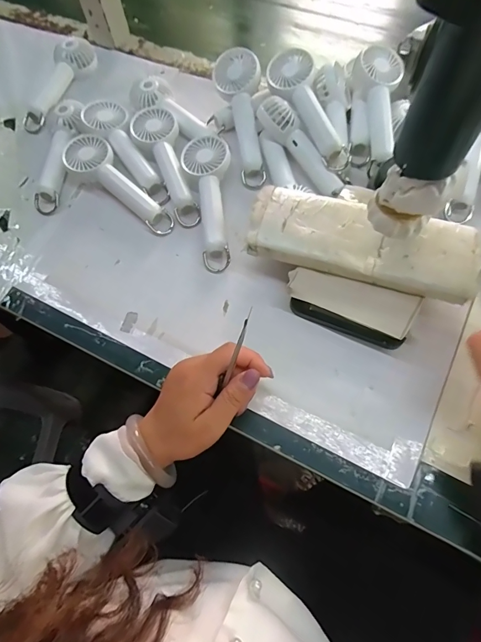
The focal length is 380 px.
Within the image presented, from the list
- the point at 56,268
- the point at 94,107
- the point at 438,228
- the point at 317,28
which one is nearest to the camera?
the point at 438,228

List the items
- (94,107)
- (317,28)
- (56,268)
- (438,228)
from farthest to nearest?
(317,28), (94,107), (56,268), (438,228)

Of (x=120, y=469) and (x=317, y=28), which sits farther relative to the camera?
(x=317, y=28)

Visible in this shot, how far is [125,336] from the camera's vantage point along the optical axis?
0.394m

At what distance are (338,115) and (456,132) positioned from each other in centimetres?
27.5

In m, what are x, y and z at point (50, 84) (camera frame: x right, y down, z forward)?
(-0.266, -0.330, 0.526)

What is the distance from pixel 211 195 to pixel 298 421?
10.29 inches

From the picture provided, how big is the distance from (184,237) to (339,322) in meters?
0.199

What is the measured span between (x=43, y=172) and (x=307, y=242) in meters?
0.333

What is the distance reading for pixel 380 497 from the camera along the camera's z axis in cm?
32.3

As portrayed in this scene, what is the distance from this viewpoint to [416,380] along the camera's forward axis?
0.356 meters

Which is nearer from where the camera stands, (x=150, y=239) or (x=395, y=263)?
(x=395, y=263)

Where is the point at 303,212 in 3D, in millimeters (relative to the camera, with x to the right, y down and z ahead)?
(62, -107, 372)

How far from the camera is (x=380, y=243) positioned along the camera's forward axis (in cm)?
36.1

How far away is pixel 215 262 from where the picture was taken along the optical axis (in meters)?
0.416

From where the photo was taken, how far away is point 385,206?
288 millimetres

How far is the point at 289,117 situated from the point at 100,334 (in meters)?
0.326

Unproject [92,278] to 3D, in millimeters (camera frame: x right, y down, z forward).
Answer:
(-166, -48, 423)

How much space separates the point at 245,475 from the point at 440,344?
314 mm

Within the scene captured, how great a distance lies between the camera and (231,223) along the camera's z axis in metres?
0.440

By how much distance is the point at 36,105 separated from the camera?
50.8cm

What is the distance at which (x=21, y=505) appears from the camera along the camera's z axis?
1.001 ft

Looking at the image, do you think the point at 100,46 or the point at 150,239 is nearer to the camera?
the point at 150,239
